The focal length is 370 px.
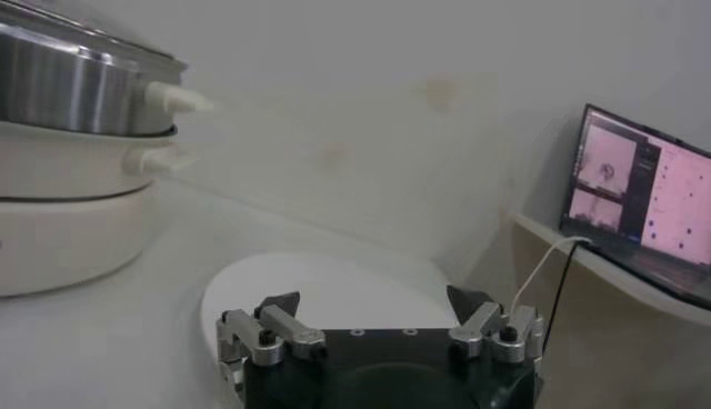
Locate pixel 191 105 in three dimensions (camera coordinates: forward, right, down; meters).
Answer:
(0.331, -0.152, -0.097)

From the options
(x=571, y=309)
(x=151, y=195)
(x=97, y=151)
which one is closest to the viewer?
(x=97, y=151)

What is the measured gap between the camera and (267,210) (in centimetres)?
71.9

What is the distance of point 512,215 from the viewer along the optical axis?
0.794 meters

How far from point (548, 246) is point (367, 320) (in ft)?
1.239

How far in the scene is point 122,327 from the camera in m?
0.313

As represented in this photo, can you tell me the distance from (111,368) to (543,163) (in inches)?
31.36

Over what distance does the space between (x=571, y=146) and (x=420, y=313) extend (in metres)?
0.532

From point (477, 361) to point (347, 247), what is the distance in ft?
1.788

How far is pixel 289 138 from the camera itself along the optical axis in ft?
2.299

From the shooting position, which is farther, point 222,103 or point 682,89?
point 682,89

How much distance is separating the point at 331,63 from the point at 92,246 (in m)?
0.504

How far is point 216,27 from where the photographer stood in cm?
66.4

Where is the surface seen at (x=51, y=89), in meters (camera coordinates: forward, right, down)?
(0.264, -0.223, -0.089)

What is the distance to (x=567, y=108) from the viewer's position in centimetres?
74.8

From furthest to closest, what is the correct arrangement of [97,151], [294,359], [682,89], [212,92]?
1. [682,89]
2. [212,92]
3. [97,151]
4. [294,359]

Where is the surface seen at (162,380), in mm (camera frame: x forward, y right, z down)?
(276, -149, 129)

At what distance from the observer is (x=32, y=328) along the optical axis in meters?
0.281

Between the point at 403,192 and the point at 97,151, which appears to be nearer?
the point at 97,151

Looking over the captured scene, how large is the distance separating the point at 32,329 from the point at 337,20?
2.051 ft

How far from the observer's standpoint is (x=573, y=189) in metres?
0.699

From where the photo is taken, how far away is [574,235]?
676 mm

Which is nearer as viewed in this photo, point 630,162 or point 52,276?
point 52,276
